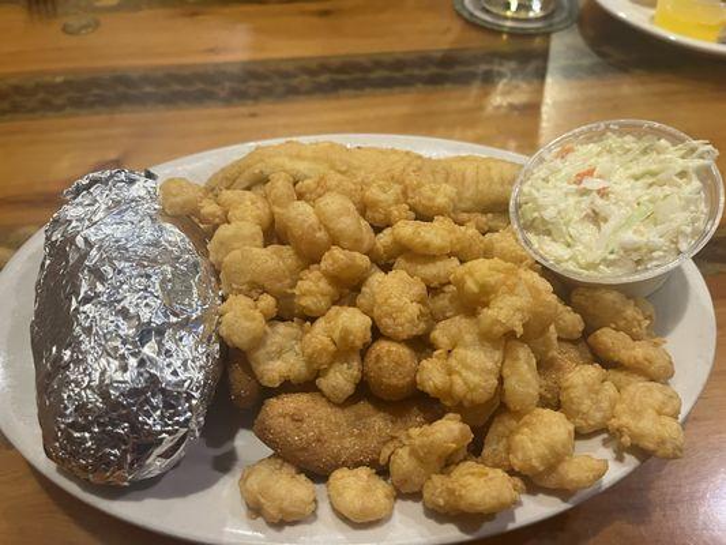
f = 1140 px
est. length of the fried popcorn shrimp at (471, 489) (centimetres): 3
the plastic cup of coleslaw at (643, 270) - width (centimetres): 8
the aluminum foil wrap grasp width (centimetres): 6
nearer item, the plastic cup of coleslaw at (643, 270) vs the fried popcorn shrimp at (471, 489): fried popcorn shrimp
